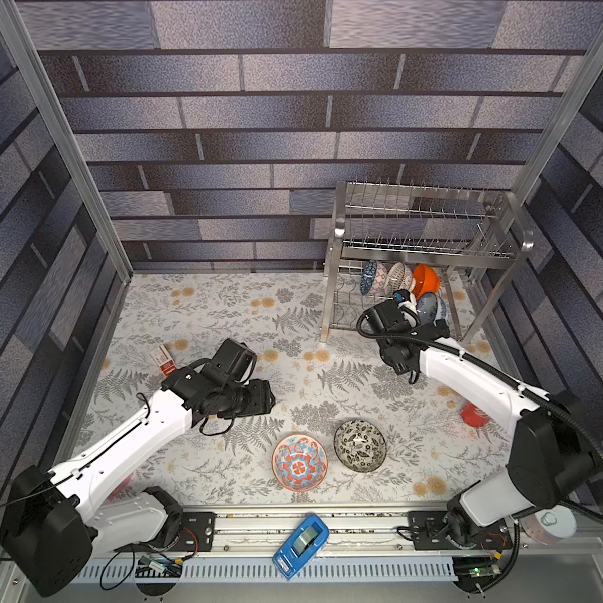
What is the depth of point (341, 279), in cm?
120.5
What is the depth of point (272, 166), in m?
0.99
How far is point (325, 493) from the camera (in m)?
0.81
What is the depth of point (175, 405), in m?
0.53
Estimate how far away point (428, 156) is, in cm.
96.8
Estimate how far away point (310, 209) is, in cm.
109.0
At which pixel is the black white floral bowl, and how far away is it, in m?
(359, 445), 0.863 m
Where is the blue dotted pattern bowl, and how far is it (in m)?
(370, 269), 1.159 m
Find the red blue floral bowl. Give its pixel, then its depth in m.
(299, 462), 0.839 m
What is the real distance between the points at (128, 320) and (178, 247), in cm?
28.5
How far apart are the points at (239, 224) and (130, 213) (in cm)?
32.5
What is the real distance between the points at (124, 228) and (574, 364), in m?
1.26
